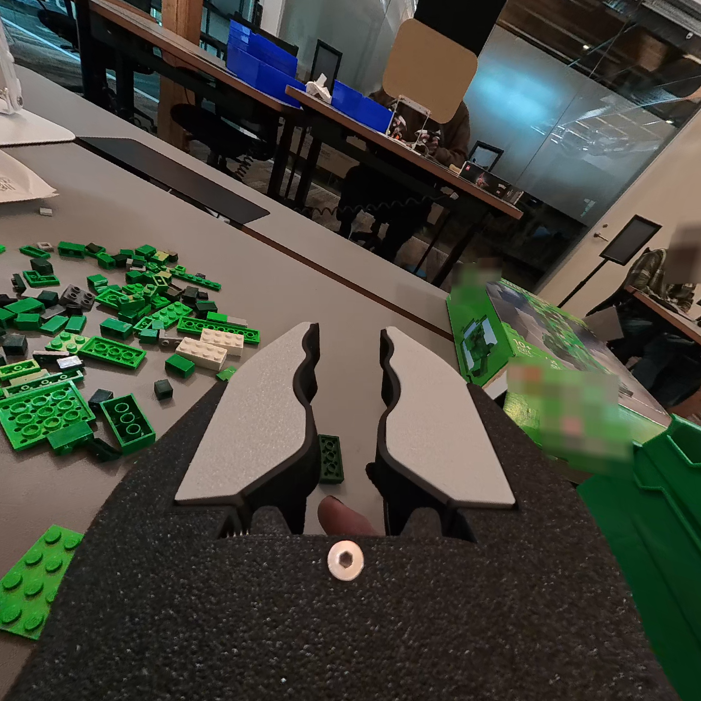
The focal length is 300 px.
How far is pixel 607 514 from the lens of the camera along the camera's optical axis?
19.1 cm

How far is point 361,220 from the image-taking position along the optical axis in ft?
10.33

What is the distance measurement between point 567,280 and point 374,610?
4.43m

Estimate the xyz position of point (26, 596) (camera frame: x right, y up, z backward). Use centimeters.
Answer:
(-12.4, -9.4, -11.4)

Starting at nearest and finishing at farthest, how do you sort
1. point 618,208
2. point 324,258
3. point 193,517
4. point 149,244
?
1. point 193,517
2. point 149,244
3. point 324,258
4. point 618,208

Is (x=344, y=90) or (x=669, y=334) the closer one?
(x=344, y=90)

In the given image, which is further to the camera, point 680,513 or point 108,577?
point 680,513

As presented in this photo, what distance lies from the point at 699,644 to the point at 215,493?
0.711ft

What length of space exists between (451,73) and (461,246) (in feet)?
2.81

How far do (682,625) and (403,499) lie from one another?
181 mm

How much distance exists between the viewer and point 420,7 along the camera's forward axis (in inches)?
44.14

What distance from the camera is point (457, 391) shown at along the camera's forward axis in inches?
3.55

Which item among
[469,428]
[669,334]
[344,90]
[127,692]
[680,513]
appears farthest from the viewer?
[669,334]

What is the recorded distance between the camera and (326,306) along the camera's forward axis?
362mm

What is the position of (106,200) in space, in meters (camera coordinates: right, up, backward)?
(-0.273, 0.167, -0.337)

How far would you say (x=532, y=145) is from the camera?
303.5 cm

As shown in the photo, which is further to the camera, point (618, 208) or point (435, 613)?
point (618, 208)

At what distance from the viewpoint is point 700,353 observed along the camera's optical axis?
169.6 centimetres

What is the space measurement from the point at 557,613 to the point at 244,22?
279.7 cm

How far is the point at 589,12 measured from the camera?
8.278 feet

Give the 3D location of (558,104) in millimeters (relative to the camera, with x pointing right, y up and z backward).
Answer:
(1938, 2287, -2841)

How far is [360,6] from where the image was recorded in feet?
9.20

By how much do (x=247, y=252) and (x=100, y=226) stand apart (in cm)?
14.3
